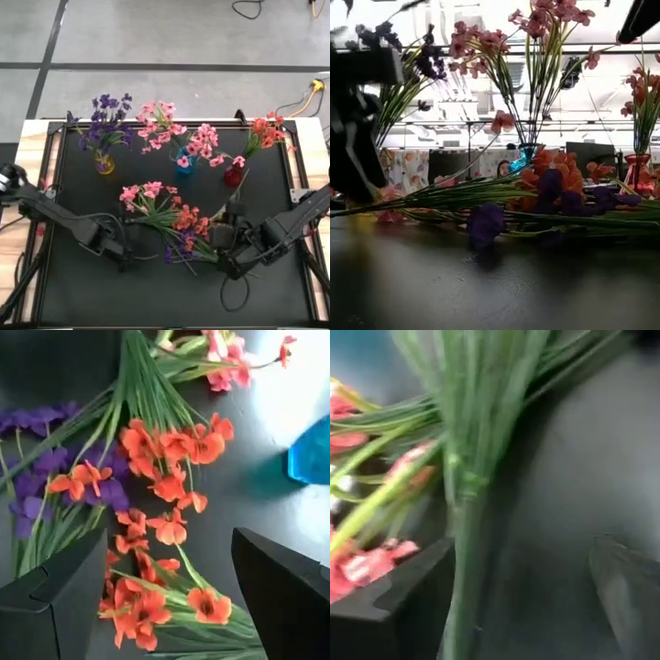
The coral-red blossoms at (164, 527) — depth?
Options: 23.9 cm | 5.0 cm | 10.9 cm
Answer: 23.9 cm
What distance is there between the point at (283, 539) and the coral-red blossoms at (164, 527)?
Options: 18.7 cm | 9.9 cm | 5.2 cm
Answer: 18.7 cm
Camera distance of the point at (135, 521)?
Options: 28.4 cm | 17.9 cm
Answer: 28.4 cm
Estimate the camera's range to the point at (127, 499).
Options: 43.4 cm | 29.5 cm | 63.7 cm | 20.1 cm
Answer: 29.5 cm
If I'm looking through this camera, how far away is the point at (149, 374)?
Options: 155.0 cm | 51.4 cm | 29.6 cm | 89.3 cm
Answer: 29.6 cm
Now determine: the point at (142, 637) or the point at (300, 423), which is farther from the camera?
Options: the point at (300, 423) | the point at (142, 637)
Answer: the point at (300, 423)
